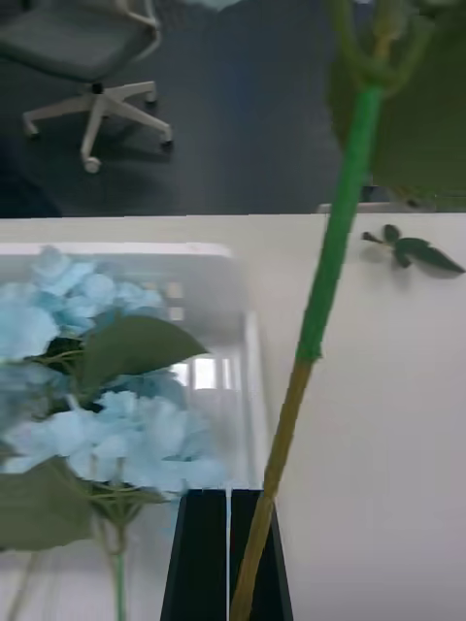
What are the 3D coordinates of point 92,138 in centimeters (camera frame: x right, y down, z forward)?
(-60.5, -75.8, 165.7)

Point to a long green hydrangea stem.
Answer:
(336,242)

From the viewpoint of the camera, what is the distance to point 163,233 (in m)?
0.523

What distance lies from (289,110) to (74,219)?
1886mm

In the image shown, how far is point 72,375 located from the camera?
0.324 meters

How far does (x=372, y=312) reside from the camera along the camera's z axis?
1.557 ft

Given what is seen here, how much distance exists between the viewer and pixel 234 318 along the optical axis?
0.421 meters

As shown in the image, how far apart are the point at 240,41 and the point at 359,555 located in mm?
2918

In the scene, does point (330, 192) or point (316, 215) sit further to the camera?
point (330, 192)

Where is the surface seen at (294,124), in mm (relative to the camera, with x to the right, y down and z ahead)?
(333, -975, 1979)

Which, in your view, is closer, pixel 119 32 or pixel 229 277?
pixel 229 277

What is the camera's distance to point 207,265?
1.190 feet

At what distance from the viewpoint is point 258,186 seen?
1.701 meters

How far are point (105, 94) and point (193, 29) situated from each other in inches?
49.21

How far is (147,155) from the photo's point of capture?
1765 mm

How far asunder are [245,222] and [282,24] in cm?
285.2

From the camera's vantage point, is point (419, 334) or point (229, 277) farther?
point (419, 334)

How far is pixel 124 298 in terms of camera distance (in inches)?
12.76
